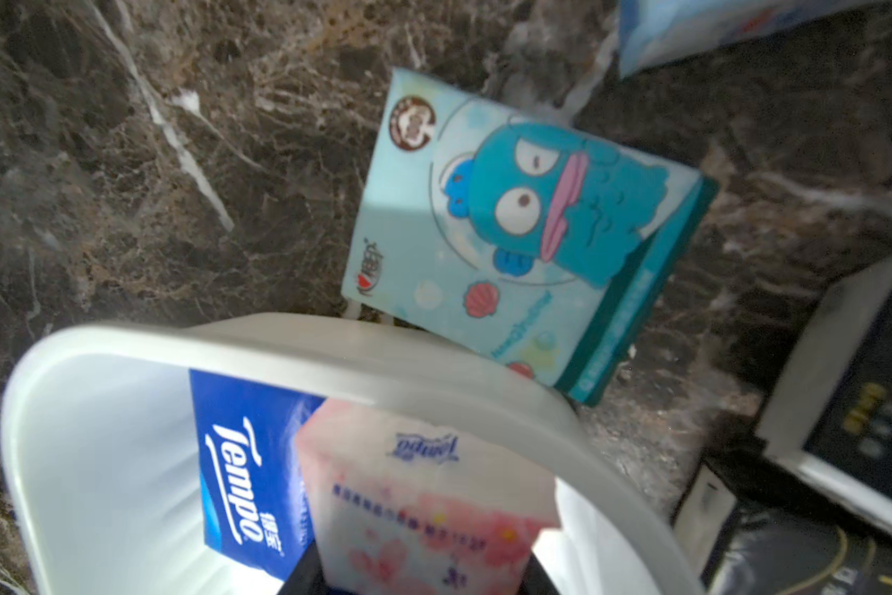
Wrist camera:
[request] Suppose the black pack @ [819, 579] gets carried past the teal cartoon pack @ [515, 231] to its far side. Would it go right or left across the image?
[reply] Left.
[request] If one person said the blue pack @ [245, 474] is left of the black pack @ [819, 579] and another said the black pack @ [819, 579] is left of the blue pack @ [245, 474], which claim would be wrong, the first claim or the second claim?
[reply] The second claim.
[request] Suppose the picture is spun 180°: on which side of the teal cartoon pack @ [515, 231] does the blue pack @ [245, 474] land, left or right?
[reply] Right.
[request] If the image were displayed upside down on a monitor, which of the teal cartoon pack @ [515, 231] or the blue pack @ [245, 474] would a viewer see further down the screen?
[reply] The teal cartoon pack.
